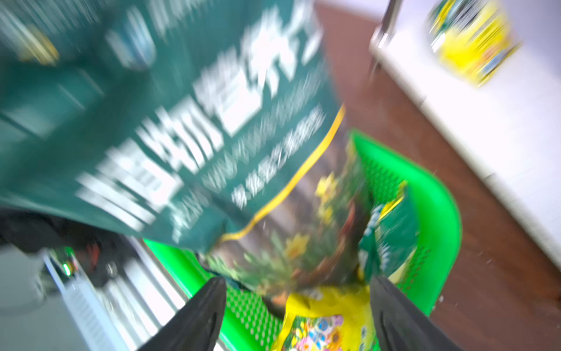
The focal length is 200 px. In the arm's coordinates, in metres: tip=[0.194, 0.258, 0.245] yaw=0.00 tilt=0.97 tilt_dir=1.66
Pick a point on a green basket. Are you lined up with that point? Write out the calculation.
Green basket: pixel (250, 329)
Where the gripper would land if lowered straight down: (300, 290)
Gap right in the image ≈ -0.055 m
Gap up in the image ≈ -0.034 m
Image right, in the arm's axes = (cos(yaw), sin(yaw)) = (cos(0.00), sin(0.00)) = (1.000, 0.000)
Image up, in the arm's axes = (-sin(yaw), cos(yaw)) = (0.000, 1.000)
Move = gap right × image right + gap up × image up = -0.055 × (1.000, 0.000) + (-0.034) × (0.000, 1.000) = (-0.055, -0.034) m
Target = tip + move = (0.194, 0.258) + (-0.055, -0.034) = (0.139, 0.224) m
Distance to move = √((-0.055)² + (-0.034)²) = 0.065 m
Lined up (within 0.02 m)? 0.065 ≥ 0.02, so no
